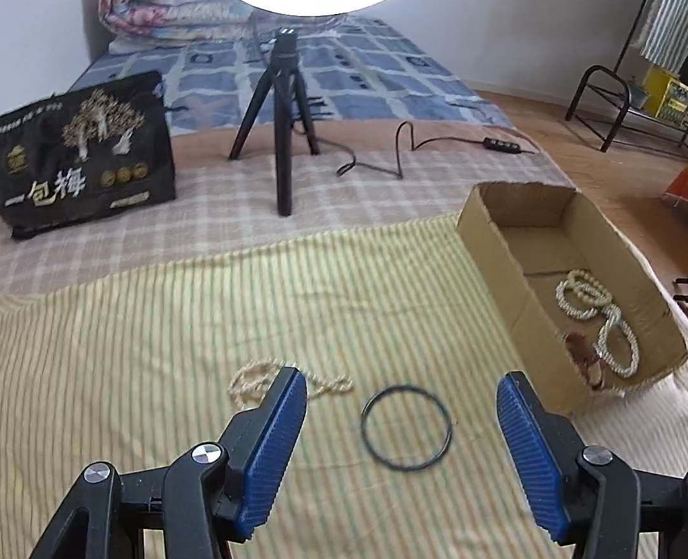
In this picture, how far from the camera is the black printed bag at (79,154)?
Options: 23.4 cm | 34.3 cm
34.3 cm
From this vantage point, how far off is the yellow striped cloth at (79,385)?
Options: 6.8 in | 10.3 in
10.3 in
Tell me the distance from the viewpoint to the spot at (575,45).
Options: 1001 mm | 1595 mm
1595 mm
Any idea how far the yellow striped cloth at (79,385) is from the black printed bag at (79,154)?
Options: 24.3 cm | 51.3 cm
24.3 cm
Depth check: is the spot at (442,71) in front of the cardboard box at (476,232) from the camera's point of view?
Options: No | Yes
No
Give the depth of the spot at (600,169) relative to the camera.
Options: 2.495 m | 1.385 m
1.385 m
